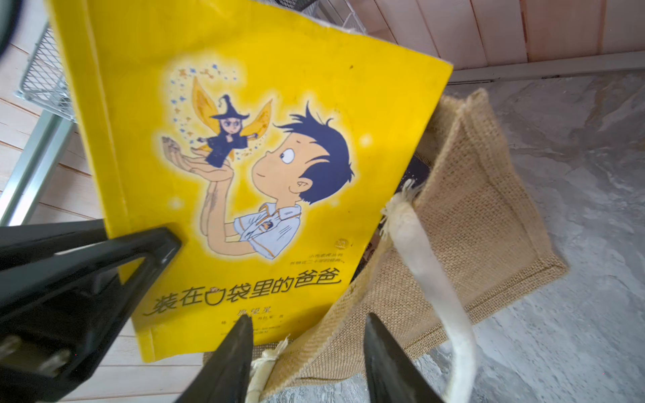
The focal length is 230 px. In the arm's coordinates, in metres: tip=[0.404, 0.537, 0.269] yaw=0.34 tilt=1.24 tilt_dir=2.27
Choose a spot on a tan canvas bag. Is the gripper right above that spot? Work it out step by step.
Tan canvas bag: pixel (478, 214)
Where the gripper would land: (480, 356)
Gap right in the image ≈ 0.063 m
Gap up in the image ≈ 0.059 m
Image right, in the arm's axes = (cos(yaw), sin(yaw)) = (cos(0.34), sin(0.34)) = (0.943, 0.333)
Image up, in the arm's axes = (-sin(yaw), cos(yaw)) = (-0.333, 0.943)
Move = gap right * image right + gap up * image up = 0.063 * (0.943, 0.333) + 0.059 * (-0.333, 0.943) = (0.040, 0.077) m
Goal = tip + move = (0.404, 0.537) + (0.040, 0.077) = (0.444, 0.614) m
Length of the move = sqrt(0.040^2 + 0.077^2) = 0.087 m
Lined up (within 0.02 m)? 0.087 >= 0.02, so no
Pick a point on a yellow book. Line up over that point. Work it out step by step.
Yellow book: pixel (254, 118)
Where the gripper would land: (480, 356)
Gap right in the image ≈ 0.011 m, after correcting for the viewing angle (in raw pixels, the point is left of the landing spot)
Gap up in the image ≈ 0.075 m
Image right, in the arm's axes = (cos(yaw), sin(yaw)) = (cos(0.34), sin(0.34)) = (0.943, 0.333)
Image up, in the arm's axes = (-sin(yaw), cos(yaw)) = (-0.333, 0.943)
Move = gap right * image right + gap up * image up = 0.011 * (0.943, 0.333) + 0.075 * (-0.333, 0.943) = (-0.015, 0.074) m
Goal = tip + move = (0.404, 0.537) + (-0.015, 0.074) = (0.389, 0.611) m
Length of the move = sqrt((-0.015)^2 + 0.074^2) = 0.076 m
Already lined up (within 0.02 m)? 0.076 >= 0.02, so no
